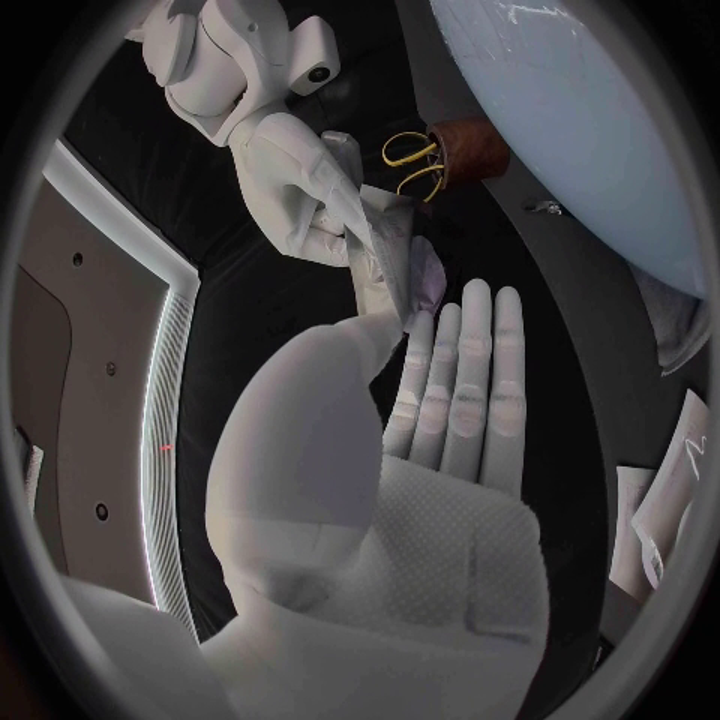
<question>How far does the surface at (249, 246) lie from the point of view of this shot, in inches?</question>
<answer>~43.4 inches</answer>
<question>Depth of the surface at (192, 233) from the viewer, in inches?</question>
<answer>~40.7 inches</answer>
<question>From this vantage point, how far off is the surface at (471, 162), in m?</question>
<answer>~0.210 meters</answer>
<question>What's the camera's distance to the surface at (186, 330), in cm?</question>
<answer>~117.3 centimeters</answer>
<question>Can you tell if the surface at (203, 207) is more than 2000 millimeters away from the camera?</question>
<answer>No</answer>
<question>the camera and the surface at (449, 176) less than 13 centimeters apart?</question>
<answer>No</answer>
